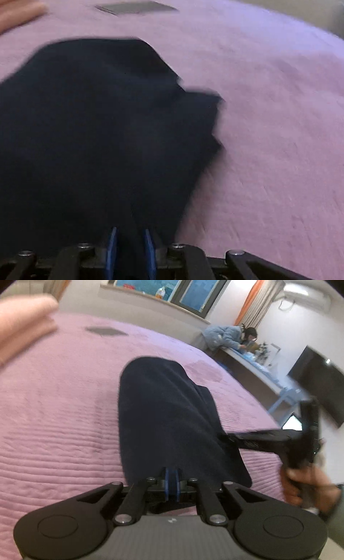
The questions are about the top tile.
### Find the real distance, not the image one, between point (97, 23) and point (300, 52). Give it in mm. Format: JSON
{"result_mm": 649}

### Which one is closer to the lens, point (76, 146) or point (294, 197), in this image? Format: JSON
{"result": "point (76, 146)"}

### between point (97, 23) and point (197, 222) which is further from camera
Format: JSON
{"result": "point (97, 23)"}

### Does the camera see point (300, 52) from a shorter distance than point (316, 193)? Format: JSON
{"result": false}

### Is distance camera to point (230, 198) smaller than 610 millimetres? Format: JSON
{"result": true}

